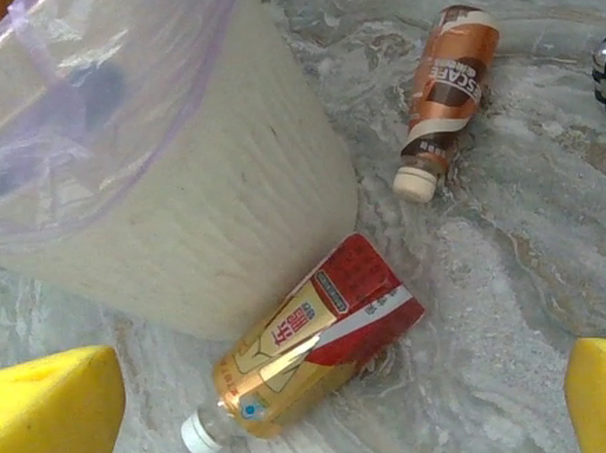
Prompt: From the camera, which is not to the right of the other, the red-label bottle at (309, 345) or the brown-label bottle at (448, 89)?
A) the red-label bottle
B) the brown-label bottle
Response: A) the red-label bottle

Prompt: Taking x as the pixel column, increasing rightward, which object would argmin over x return: the brown-label bottle at (448, 89) or the red-label bottle at (309, 345)?
A) the brown-label bottle
B) the red-label bottle
Response: B) the red-label bottle

